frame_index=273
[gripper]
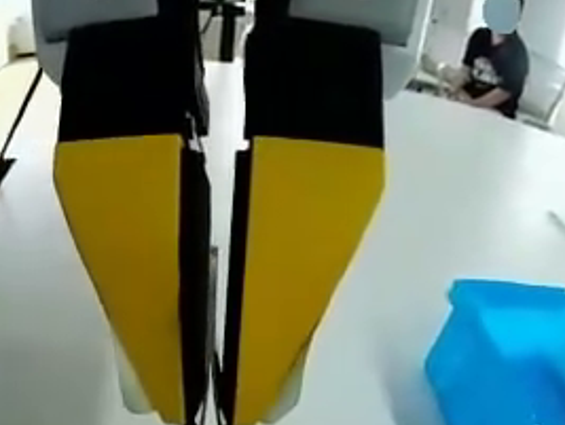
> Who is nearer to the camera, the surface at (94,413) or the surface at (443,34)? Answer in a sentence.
In the comparison between the surface at (94,413) and the surface at (443,34), the closer to the camera is the surface at (94,413).
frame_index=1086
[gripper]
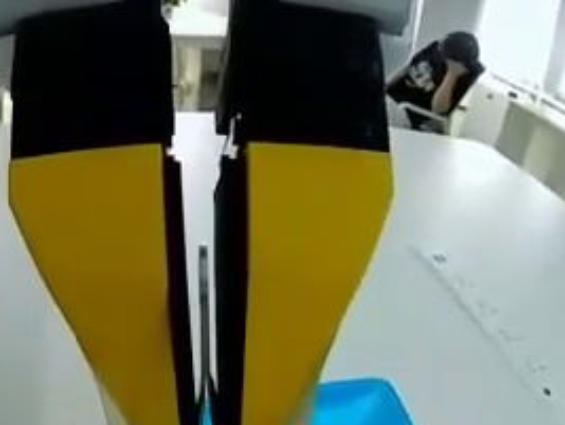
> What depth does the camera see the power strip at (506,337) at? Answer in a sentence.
The estimated depth of the power strip at (506,337) from the camera is 39.3 cm.
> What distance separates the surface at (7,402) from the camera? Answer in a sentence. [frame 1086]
The distance from the camera to the surface at (7,402) comes out to 22.7 cm.
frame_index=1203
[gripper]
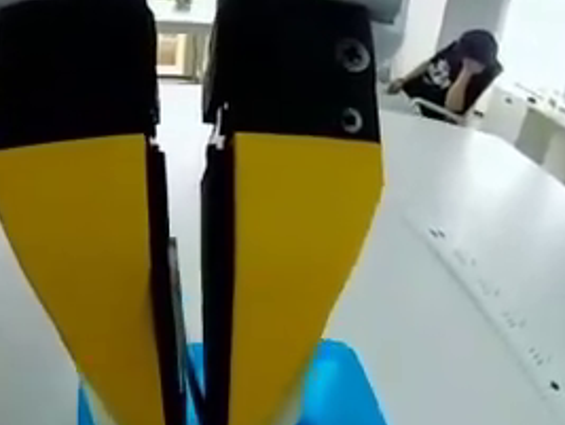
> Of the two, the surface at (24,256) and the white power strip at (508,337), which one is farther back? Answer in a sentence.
In this photo, of the surface at (24,256) and the white power strip at (508,337), the more distant one is the white power strip at (508,337).
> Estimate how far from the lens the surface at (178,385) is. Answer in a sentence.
Relative to the camera, the surface at (178,385) sits at a depth of 5.9 cm.
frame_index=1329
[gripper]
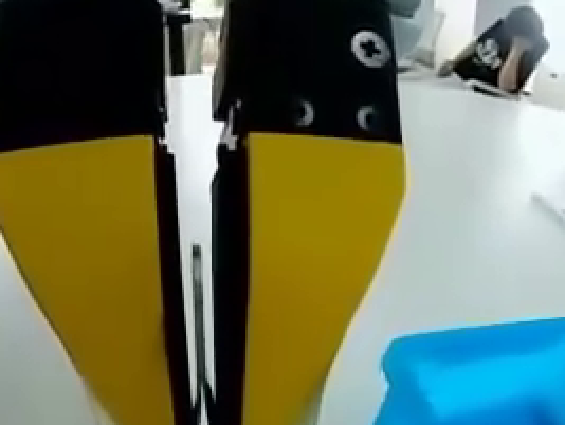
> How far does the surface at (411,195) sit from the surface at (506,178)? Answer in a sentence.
The 3D distance between the surface at (506,178) and the surface at (411,195) comes to 16.1 cm.
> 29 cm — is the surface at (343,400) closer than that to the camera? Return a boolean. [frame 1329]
true
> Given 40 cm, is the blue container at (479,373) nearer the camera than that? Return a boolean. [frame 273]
true
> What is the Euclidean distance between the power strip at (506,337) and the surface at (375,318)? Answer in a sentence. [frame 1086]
A string stretched from the power strip at (506,337) to the surface at (375,318) would measure 14.6 cm.
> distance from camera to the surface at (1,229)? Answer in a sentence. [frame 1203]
From where the picture was taken, the surface at (1,229) is about 31.0 cm away.
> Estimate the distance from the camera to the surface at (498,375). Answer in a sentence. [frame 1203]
Looking through the camera, the surface at (498,375) is about 28.3 cm away.
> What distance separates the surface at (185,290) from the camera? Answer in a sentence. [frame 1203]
The distance from the camera to the surface at (185,290) is 29.0 cm.
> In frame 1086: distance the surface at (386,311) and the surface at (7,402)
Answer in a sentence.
The estimated distance from the surface at (7,402) to the surface at (386,311) is 31.7 cm.
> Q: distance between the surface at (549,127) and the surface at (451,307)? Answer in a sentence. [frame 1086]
The surface at (549,127) and the surface at (451,307) are 296.8 cm apart.
